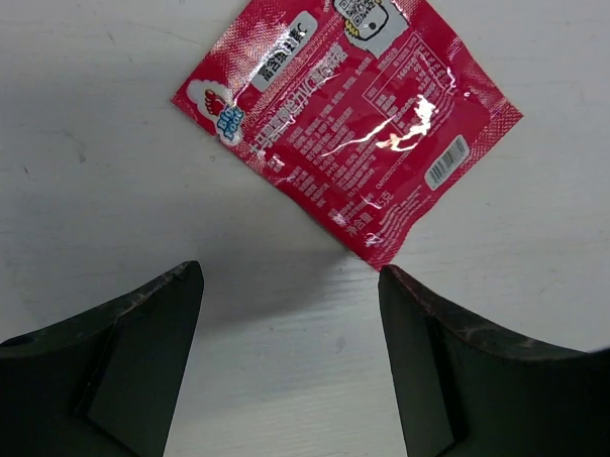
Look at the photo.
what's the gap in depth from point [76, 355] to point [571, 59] ~4.0 inches
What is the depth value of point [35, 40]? ~4.8 inches
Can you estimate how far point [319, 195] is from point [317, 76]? ~1.7 inches
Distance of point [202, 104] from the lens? ~5.4 inches
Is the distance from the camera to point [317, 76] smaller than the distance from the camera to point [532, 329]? yes
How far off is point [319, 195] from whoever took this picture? ~6.1 inches
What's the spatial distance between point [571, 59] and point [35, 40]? ~8.2 inches
